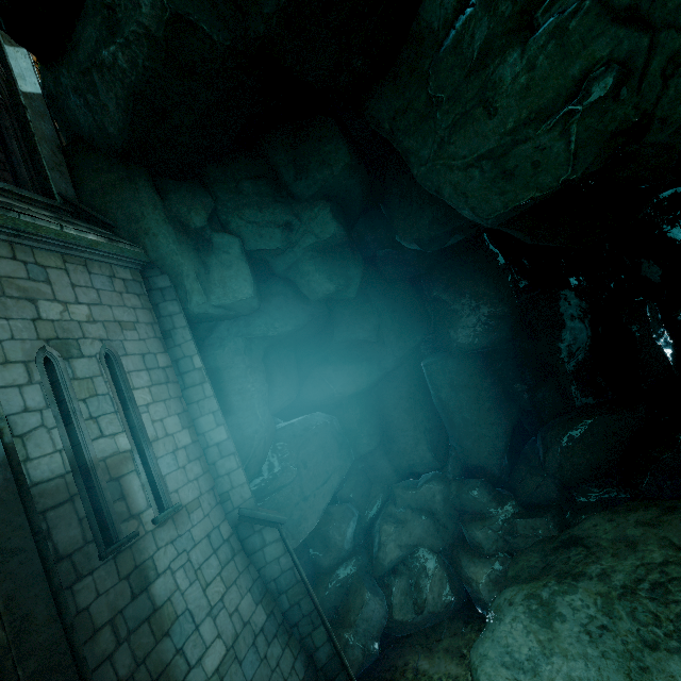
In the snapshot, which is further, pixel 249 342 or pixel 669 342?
pixel 669 342

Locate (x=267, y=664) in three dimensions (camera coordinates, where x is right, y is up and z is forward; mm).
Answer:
(-1292, -5743, 6035)

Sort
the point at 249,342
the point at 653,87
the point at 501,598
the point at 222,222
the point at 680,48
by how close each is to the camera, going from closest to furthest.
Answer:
1. the point at 680,48
2. the point at 653,87
3. the point at 501,598
4. the point at 222,222
5. the point at 249,342

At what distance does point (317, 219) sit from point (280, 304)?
265cm

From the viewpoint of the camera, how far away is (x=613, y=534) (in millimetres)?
5797

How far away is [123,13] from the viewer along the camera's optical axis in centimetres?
530

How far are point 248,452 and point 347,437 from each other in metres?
6.62

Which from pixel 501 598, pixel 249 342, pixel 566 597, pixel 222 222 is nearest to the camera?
pixel 566 597

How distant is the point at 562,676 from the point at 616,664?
665mm

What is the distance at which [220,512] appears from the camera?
6832mm

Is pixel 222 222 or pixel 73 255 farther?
pixel 222 222

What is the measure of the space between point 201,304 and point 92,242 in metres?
2.29

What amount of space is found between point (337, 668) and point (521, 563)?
4365 millimetres

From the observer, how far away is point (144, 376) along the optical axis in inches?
256

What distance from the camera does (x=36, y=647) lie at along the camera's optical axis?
334 cm

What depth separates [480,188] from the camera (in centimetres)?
691

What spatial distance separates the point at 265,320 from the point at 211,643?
22.0 feet

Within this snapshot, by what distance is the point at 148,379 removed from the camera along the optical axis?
21.5 ft

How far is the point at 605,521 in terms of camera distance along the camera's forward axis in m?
6.16

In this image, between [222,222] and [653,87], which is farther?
[222,222]

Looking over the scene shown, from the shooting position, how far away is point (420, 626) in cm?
1252

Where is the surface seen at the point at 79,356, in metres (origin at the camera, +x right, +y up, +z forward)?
(-4.23, -0.27, 5.51)

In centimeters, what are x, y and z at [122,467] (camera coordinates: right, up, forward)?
(-345, -202, 541)
